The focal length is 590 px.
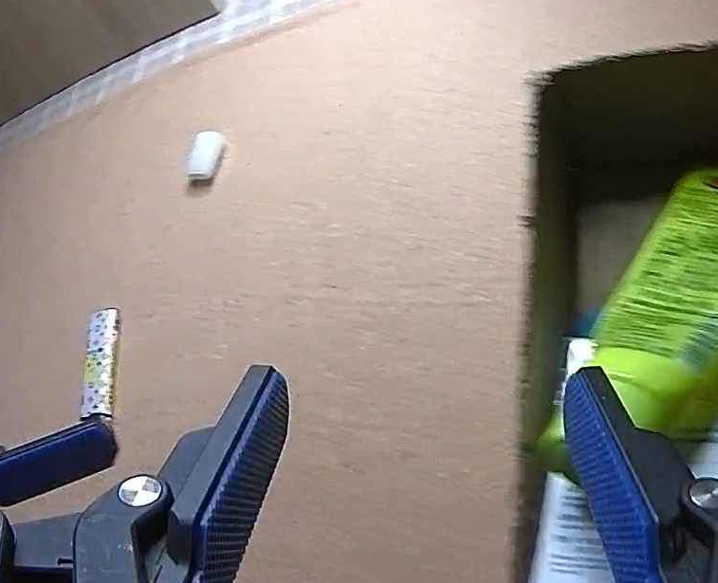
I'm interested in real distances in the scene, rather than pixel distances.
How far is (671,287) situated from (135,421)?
0.894 ft

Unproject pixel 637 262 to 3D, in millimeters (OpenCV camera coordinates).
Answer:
(90, -8, 175)

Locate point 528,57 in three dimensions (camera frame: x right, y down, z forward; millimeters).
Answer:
(87, -121, 278)

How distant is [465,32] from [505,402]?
20.7 cm

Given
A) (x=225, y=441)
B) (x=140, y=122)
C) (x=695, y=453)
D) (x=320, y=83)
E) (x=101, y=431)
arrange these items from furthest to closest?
1. (x=140, y=122)
2. (x=320, y=83)
3. (x=101, y=431)
4. (x=695, y=453)
5. (x=225, y=441)

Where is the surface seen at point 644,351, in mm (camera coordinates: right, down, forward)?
(73, 17, 138)

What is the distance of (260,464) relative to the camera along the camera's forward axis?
10.1 centimetres

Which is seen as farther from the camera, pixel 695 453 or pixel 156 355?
pixel 156 355

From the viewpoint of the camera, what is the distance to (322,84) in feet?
1.110

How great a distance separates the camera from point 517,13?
0.293 m

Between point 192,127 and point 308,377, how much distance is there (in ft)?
0.693

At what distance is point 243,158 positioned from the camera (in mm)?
344

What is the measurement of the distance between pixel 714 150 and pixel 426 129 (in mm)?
144

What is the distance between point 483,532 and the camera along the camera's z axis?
8.10 inches

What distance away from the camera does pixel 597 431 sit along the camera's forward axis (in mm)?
93

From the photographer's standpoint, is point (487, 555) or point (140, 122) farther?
point (140, 122)

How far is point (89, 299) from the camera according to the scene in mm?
362

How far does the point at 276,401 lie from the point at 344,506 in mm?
138

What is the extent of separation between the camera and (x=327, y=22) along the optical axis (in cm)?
36.3

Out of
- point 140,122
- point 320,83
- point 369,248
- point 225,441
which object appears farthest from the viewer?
point 140,122

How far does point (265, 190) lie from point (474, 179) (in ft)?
0.401

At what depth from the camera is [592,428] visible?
96 millimetres

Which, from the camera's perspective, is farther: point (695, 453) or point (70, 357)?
point (70, 357)
